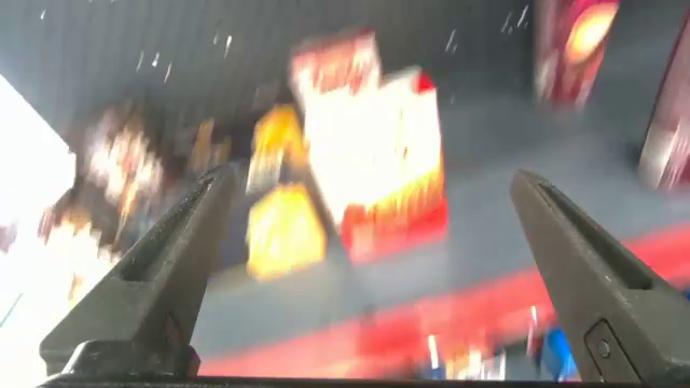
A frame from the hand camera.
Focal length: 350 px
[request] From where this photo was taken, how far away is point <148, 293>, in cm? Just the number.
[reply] 7.0
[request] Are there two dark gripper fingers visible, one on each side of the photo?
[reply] Yes, there is a dark gripper finger on each side.
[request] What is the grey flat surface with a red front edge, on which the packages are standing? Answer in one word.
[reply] Shelf
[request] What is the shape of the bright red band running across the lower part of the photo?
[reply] It is a long, straight strip.
